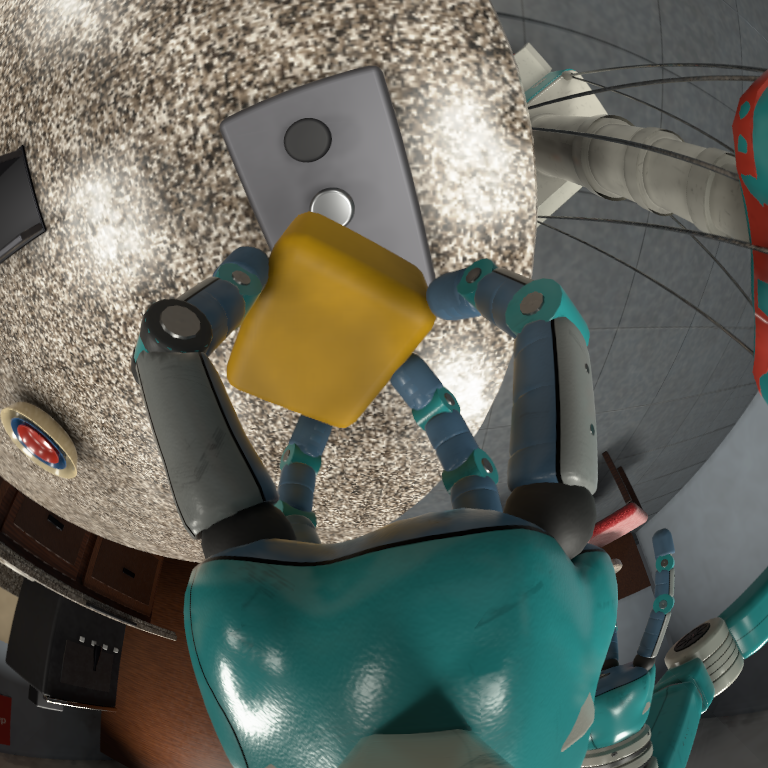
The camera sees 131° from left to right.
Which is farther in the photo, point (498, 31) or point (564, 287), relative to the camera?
point (564, 287)

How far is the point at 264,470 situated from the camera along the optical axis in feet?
0.171

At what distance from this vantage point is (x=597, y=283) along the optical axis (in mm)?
1150

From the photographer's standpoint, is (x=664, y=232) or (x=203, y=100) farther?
(x=664, y=232)

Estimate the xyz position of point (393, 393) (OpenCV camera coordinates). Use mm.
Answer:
(12, 12, 421)

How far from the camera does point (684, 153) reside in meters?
0.235

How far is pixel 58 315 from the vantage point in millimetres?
295

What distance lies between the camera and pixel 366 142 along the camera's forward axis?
0.216 meters

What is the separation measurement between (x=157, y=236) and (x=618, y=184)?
0.649 m

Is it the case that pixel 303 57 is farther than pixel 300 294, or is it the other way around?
pixel 303 57

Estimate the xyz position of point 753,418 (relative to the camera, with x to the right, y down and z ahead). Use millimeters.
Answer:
(3647, 340, 1841)

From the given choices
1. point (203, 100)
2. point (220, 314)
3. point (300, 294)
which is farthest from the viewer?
point (203, 100)

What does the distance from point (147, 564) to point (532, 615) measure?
139.67 inches

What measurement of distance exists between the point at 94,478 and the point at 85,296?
52.4 cm

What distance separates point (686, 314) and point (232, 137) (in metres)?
2.026

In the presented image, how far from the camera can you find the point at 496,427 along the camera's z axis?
170.3cm

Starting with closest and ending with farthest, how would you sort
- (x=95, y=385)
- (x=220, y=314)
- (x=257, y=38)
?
1. (x=220, y=314)
2. (x=257, y=38)
3. (x=95, y=385)

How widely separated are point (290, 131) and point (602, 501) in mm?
3494

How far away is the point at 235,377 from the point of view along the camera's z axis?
0.390 feet

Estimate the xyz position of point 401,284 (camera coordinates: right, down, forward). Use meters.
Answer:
(0.006, -0.032, 0.105)

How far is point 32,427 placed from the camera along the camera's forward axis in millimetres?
371

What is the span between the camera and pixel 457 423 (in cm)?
11.6

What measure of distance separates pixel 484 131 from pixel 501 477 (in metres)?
2.127
